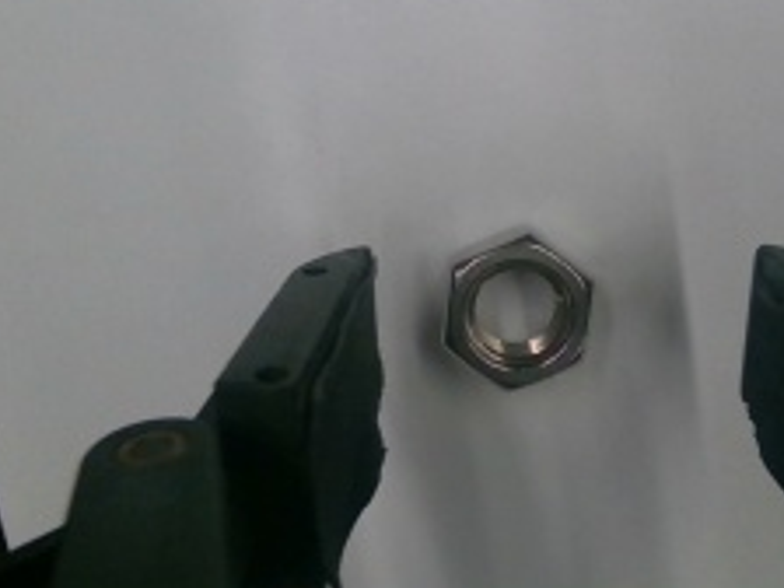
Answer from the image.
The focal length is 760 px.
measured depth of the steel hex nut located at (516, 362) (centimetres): 11
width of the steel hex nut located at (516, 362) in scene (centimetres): 2
